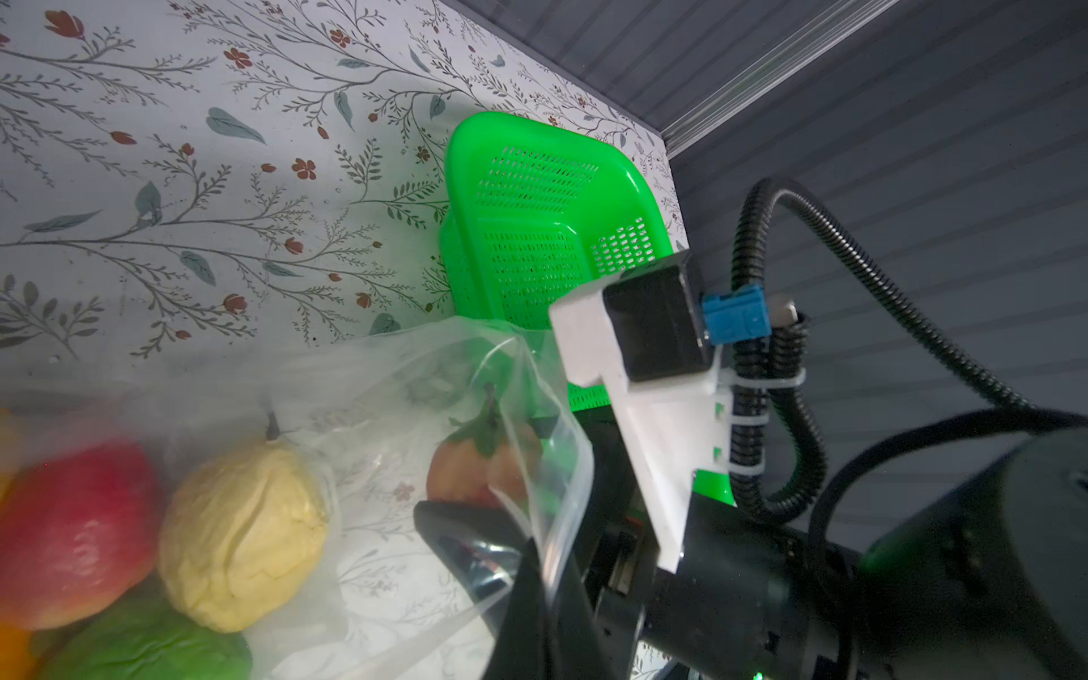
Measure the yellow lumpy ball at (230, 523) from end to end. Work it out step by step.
Real span ≈ 6.7 cm
Opposite edges: (197, 469), (281, 605)
Span in the image = √((281 − 197)² + (605 − 469)²) = 160 px
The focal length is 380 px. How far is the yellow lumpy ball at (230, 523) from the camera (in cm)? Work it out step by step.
Depth = focal length × real span / span in the image = 380 × 6.7 / 160 = 15.9 cm
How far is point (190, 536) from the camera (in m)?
0.15
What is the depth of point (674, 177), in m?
0.79
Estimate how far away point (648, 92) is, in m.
0.66
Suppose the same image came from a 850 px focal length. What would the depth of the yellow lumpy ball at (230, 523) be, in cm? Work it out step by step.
Depth = focal length × real span / span in the image = 850 × 6.7 / 160 = 35.6 cm
